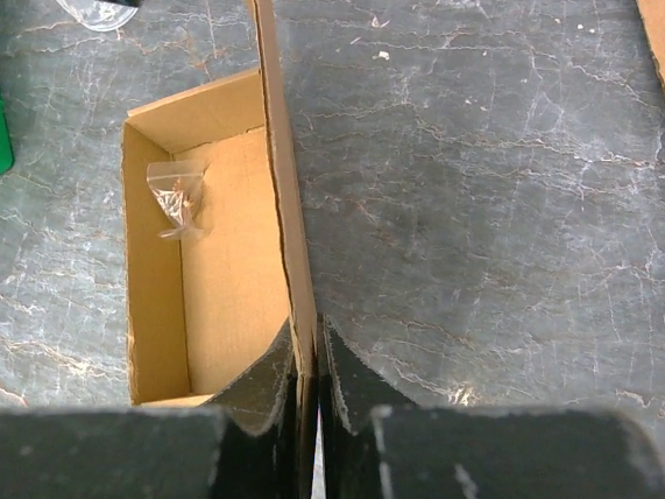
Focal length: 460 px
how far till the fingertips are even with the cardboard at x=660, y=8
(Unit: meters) 0.189 meters
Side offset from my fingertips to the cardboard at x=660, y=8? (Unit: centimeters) 19.8 centimeters to the right
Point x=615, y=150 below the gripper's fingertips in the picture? no
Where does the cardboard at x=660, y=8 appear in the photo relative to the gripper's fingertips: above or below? above
